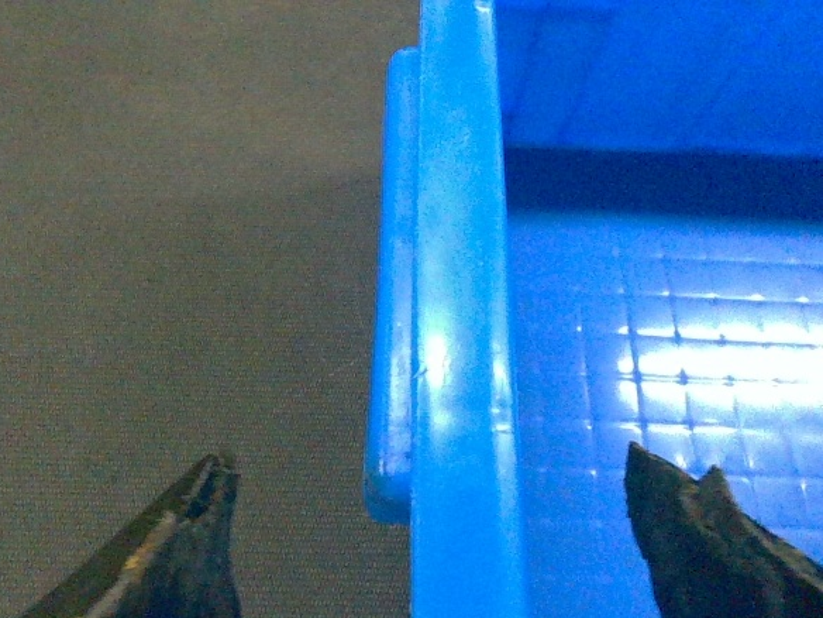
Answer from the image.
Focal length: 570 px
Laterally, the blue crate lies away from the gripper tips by 0.10 m to the right.
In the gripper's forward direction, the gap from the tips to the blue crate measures 0.19 m.
